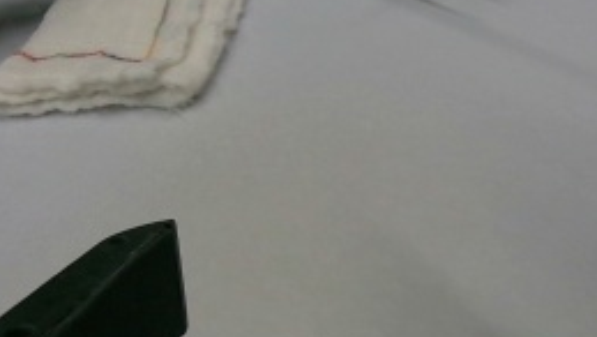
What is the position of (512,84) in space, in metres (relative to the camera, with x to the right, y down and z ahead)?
(0.097, -0.039, 0.219)

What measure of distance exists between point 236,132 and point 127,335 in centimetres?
17.7

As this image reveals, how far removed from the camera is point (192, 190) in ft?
0.76

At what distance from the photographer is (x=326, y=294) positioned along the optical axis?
0.17 meters

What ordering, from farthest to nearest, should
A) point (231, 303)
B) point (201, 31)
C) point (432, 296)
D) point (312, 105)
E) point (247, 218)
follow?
point (201, 31) → point (312, 105) → point (247, 218) → point (231, 303) → point (432, 296)

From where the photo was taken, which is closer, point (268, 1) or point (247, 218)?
point (247, 218)

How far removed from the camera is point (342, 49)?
0.903 ft

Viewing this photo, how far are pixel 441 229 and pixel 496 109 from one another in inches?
2.69

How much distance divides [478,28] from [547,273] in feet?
0.48

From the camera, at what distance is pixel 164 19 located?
323 millimetres

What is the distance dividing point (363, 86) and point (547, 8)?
0.11 metres

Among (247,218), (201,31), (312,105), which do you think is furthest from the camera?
(201,31)

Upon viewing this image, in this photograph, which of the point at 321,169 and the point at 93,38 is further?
the point at 93,38

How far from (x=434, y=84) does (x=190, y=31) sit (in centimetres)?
15.3

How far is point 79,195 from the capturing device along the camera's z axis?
0.25 meters

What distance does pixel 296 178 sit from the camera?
0.716 feet

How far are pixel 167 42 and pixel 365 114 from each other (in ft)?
0.44

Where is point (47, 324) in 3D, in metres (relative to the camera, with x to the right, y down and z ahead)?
(-0.031, 0.020, 0.066)

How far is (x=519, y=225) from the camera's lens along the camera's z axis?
170 mm

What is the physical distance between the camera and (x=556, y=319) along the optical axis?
5.64 inches

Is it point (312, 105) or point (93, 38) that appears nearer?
point (312, 105)

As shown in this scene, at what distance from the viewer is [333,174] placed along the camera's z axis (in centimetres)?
21.4

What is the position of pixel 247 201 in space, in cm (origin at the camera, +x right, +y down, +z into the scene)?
(-2.1, 1.4, 21.7)
